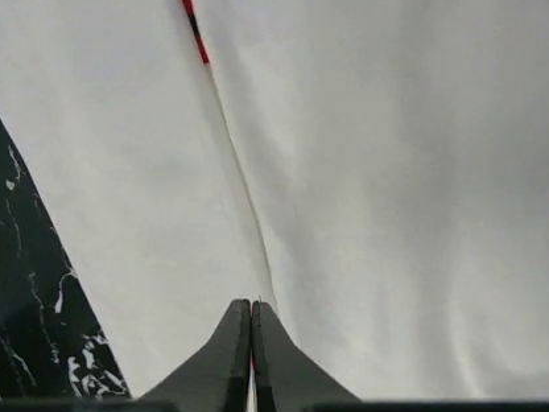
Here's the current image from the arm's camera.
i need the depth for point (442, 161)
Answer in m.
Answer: The camera is 0.170 m from point (442, 161).
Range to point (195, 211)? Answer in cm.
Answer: Roughly 22.2 cm.
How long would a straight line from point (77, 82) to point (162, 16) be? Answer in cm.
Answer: Somewhere around 5.5 cm.
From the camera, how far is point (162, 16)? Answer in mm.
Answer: Approximately 195 mm.
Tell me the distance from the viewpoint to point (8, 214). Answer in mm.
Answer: It's about 281 mm away.
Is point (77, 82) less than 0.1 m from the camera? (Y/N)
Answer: N
